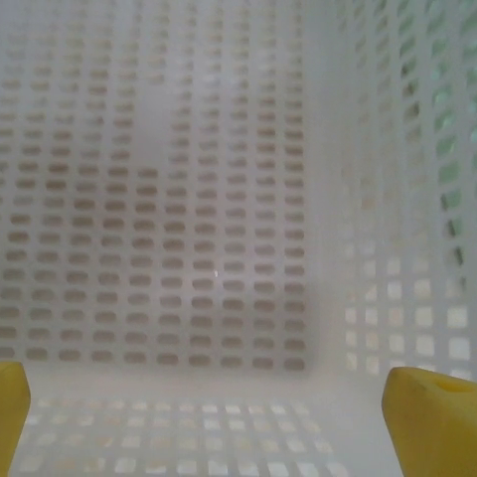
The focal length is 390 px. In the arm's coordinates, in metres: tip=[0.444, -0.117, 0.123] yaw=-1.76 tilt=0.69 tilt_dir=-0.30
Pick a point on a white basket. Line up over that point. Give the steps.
White basket: at (140, 248)
Where the gripper would land: (187, 358)
Gap right in the image ≈ -0.025 m
Gap up in the image ≈ 0.055 m
Image right, in the arm's axes = (cos(yaw), sin(yaw)) = (cos(-1.76), sin(-1.76)) = (-0.188, -0.982)
Image up, in the arm's axes = (-sin(yaw), cos(yaw)) = (0.982, -0.188)
Move = gap right × image right + gap up × image up = -0.025 × (-0.188, -0.982) + 0.055 × (0.982, -0.188) = (0.059, 0.014) m
New position = tip + move = (0.444, -0.117) + (0.059, 0.014) = (0.503, -0.103) m
Length of the move = √(0.059² + 0.014²) = 0.061 m
Lined up to begin with (within 0.02 m)? 0.061 ≥ 0.02, so no
